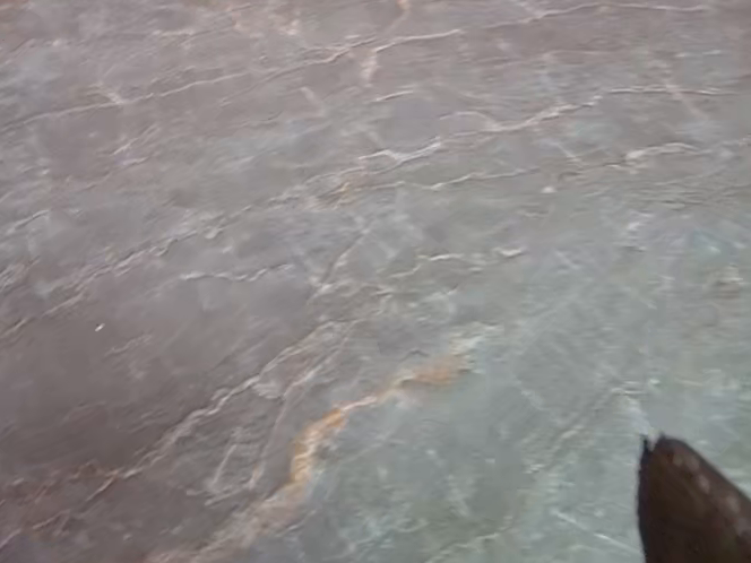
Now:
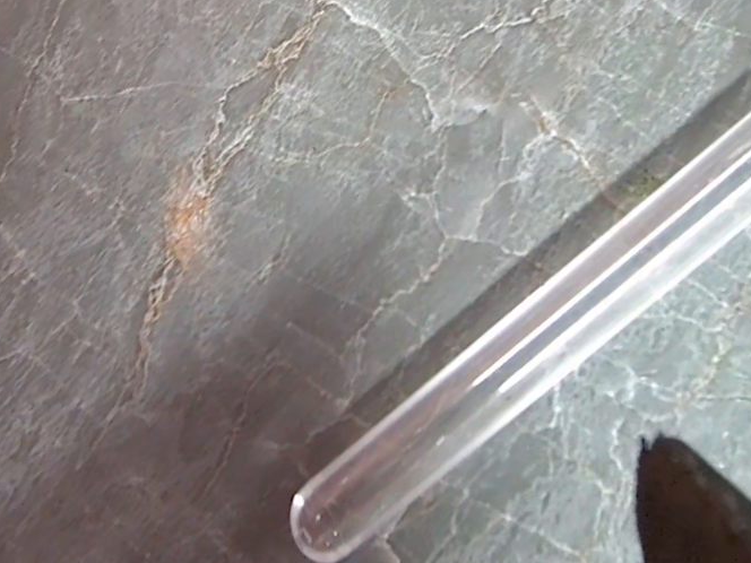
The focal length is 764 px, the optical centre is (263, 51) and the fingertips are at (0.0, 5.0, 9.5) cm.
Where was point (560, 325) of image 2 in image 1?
out of view
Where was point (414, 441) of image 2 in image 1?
out of view
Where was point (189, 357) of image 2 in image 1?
out of view
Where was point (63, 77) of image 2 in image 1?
[555, 493]
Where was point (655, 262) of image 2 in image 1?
out of view
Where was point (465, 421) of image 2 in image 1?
out of view
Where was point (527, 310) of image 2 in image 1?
out of view
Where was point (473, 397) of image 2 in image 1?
out of view
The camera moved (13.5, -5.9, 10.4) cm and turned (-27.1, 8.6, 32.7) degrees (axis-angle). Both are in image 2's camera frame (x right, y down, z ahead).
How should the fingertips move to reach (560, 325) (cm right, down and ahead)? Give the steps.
Same point in image 1: out of view, so can't triangulate
Estimated depth ~ 15.4 cm
Right of the camera ~ 6.0 cm
Down from the camera ~ 5.2 cm
From the fingertips = (right, down, depth) - fingertips = (6.0, 5.2, 15.4) - (0.0, 5.0, 9.5) = (6.0, 0.2, 5.9) cm
Would closing now pinch that exact spot? no
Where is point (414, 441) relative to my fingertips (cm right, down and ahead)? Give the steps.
Same point in image 1: out of view, so can't triangulate
Estimated depth ~ 15.0 cm
Right of the camera ~ 3.0 cm
Down from the camera ~ 7.2 cm
From the fingertips = (right, down, depth) - fingertips = (3.0, 7.2, 15.0) - (0.0, 5.0, 9.5) = (3.0, 2.2, 5.5) cm
Would closing now pinch that exact spot? no
